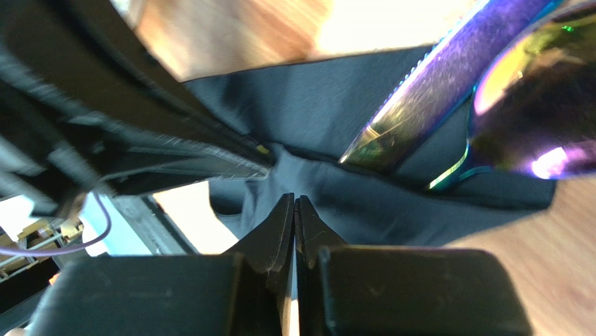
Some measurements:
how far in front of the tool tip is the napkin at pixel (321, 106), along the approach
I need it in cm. 2.4 cm
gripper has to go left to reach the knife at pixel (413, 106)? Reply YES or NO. NO
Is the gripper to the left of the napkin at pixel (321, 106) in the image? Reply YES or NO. YES
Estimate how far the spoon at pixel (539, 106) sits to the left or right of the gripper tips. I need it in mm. right 67 mm
